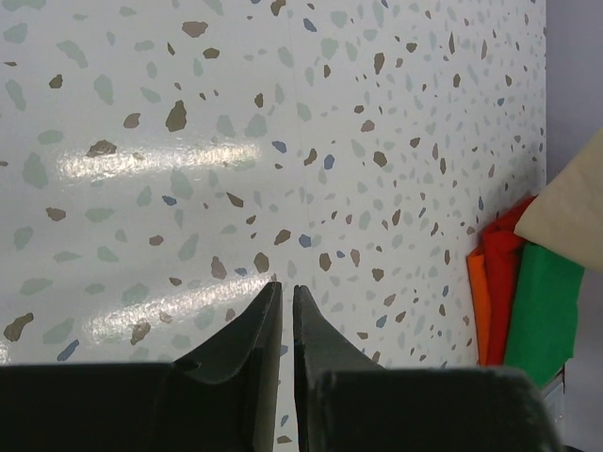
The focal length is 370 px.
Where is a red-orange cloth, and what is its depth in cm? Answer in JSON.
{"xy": [476, 259], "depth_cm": 50.1}
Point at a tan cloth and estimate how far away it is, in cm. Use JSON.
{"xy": [562, 220], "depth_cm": 45.0}
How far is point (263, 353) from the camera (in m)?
0.079
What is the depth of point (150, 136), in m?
0.268
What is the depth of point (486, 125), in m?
0.516
